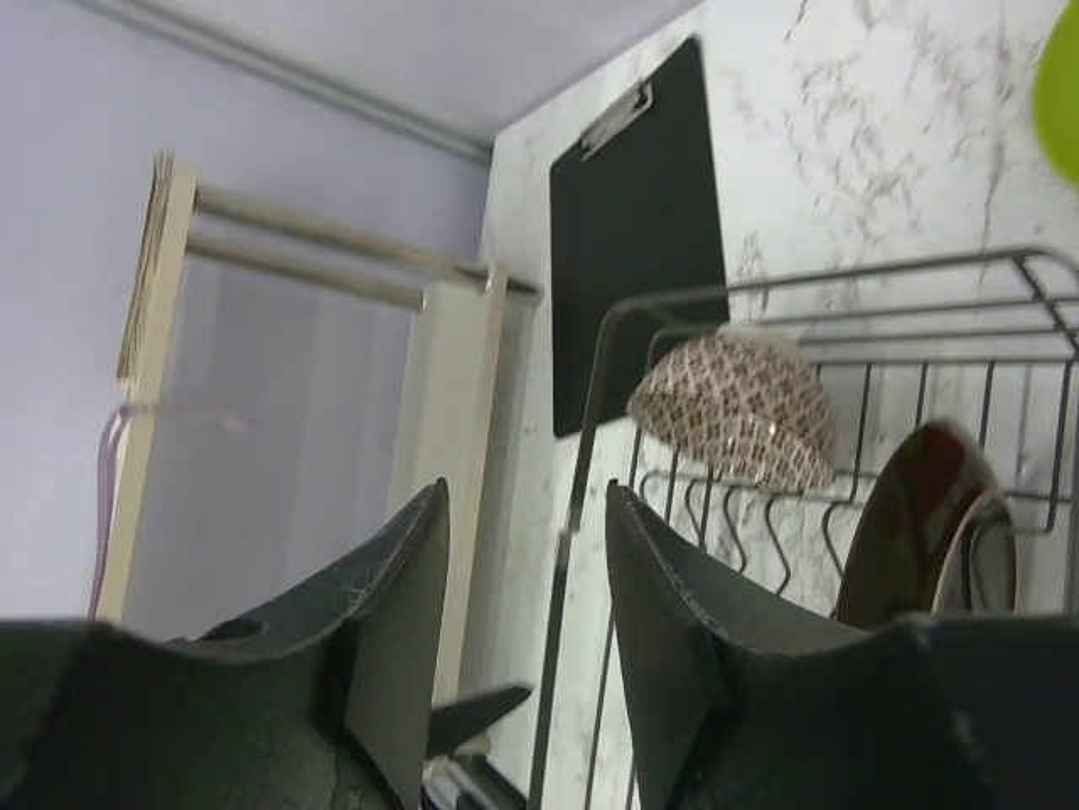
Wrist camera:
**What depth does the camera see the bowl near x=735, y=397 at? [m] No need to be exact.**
0.31 meters

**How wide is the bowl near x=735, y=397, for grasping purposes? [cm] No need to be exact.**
10 centimeters

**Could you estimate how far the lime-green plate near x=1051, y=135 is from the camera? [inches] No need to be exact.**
12 inches

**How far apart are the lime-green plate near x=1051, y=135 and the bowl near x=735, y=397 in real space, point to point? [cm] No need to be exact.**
19 centimeters

